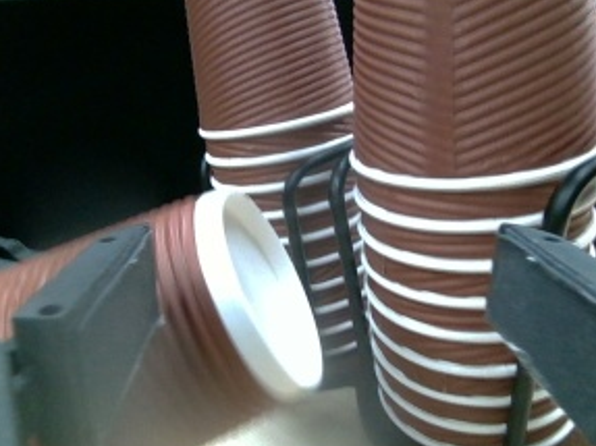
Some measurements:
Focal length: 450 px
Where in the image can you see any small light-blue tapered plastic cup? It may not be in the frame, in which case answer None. None
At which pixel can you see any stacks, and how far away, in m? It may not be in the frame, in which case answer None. 468,129, 0.13 m
